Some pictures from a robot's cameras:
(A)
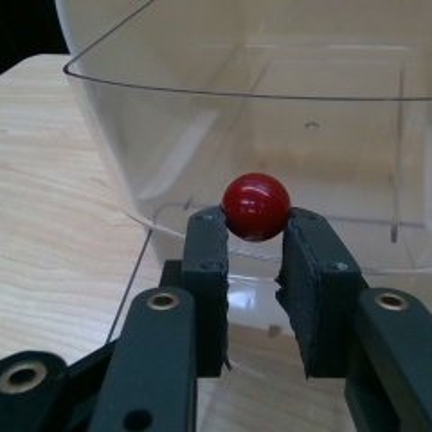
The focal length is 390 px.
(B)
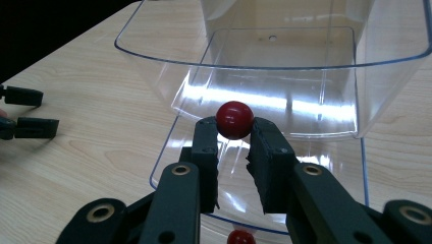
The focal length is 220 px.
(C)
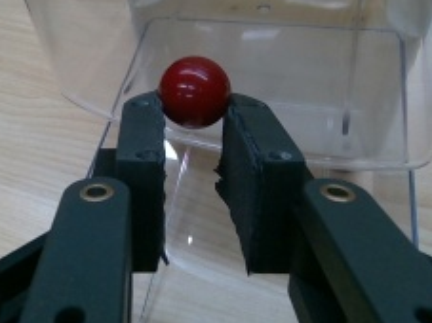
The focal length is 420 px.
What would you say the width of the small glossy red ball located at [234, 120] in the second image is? My estimate is 17 millimeters.
